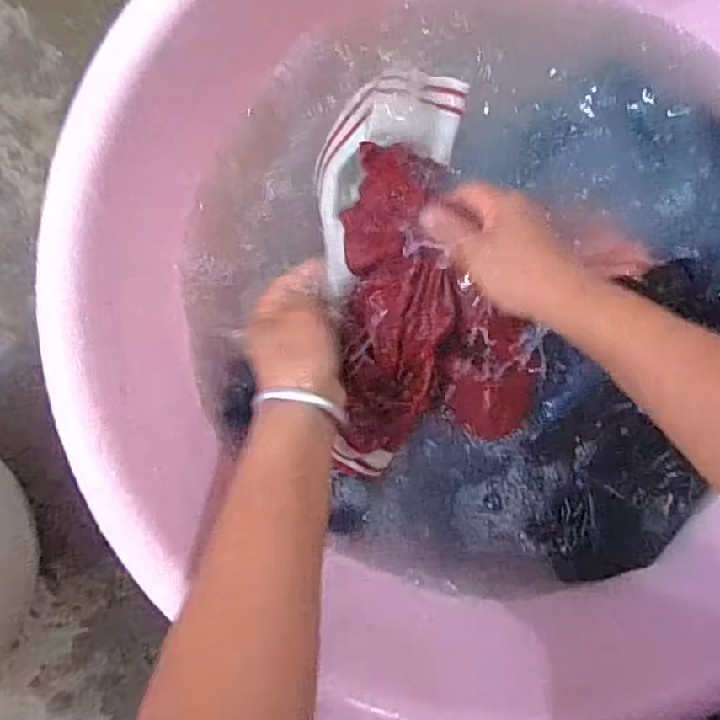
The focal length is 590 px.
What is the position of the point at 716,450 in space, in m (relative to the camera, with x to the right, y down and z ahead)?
(0.190, 0.048, 0.308)

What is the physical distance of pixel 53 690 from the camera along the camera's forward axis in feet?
2.116

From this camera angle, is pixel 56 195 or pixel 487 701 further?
pixel 487 701

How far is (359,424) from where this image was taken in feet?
1.500

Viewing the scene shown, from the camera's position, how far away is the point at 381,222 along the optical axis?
1.373 ft

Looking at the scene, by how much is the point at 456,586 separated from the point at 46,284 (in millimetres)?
364

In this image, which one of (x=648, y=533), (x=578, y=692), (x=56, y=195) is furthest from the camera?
(x=648, y=533)

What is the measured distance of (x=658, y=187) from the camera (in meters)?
0.436

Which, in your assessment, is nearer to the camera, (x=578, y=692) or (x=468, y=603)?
(x=578, y=692)

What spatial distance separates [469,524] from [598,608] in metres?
0.108

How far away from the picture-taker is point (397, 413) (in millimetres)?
460

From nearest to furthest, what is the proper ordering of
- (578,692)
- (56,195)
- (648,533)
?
(56,195)
(578,692)
(648,533)

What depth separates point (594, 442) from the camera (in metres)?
0.464

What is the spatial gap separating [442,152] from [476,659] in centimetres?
36.9

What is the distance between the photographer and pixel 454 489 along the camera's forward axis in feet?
1.570

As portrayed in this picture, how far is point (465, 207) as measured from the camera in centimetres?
41.0

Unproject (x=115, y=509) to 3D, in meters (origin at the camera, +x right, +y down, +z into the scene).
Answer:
(-0.147, 0.089, 0.395)

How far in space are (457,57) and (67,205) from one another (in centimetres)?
29.9

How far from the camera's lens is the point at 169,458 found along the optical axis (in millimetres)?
429

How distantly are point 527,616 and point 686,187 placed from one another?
0.350 m

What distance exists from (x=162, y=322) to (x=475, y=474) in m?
0.264

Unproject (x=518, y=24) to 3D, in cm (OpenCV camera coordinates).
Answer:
(12.4, -26.2, 42.3)

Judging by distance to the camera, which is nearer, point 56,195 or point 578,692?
point 56,195
